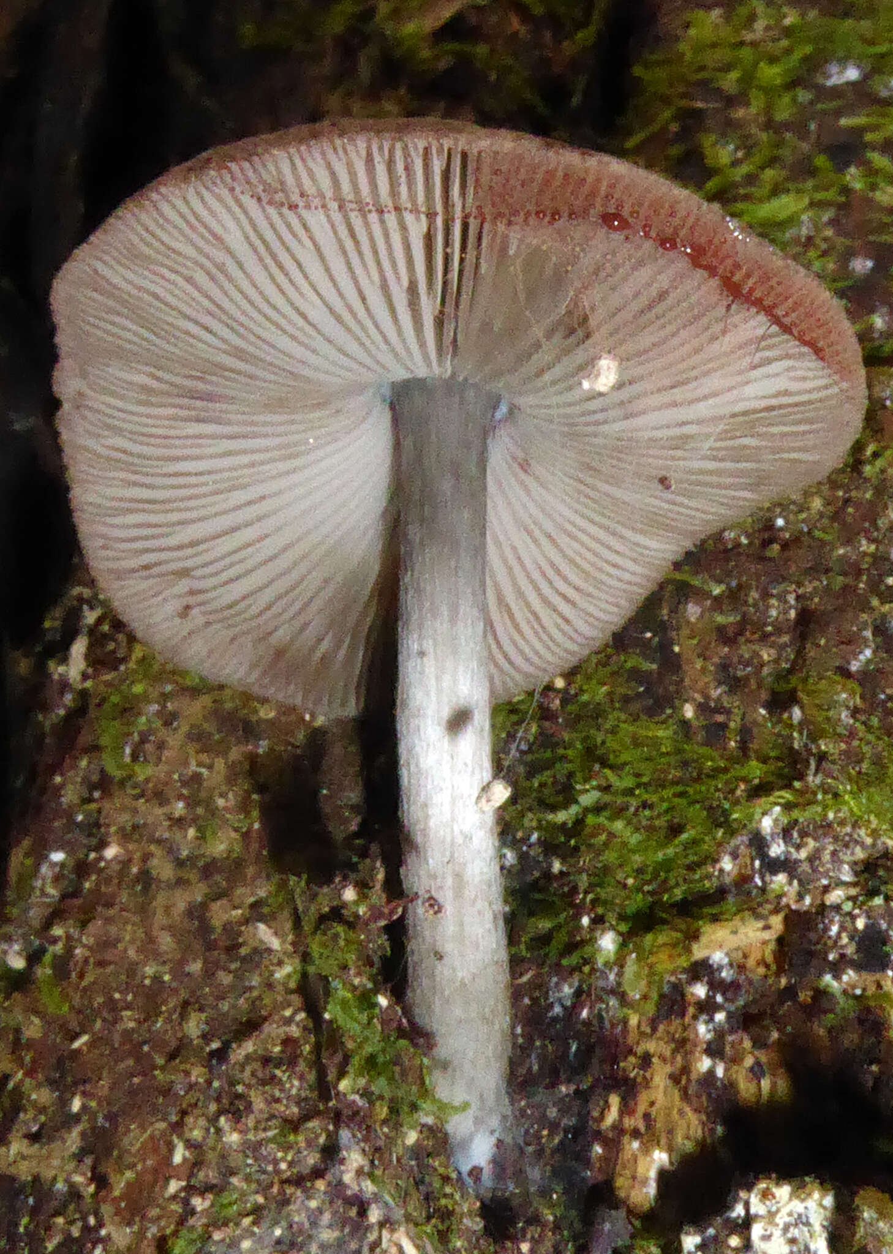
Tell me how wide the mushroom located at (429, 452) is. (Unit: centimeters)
Roughly 4.6 cm.
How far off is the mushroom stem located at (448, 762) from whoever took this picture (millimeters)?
Looks like 80 mm.
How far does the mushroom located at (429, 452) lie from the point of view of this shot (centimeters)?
Around 8.1 cm.
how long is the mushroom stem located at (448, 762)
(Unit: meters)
0.048 m end to end.
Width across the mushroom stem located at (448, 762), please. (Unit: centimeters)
0.5 cm wide.
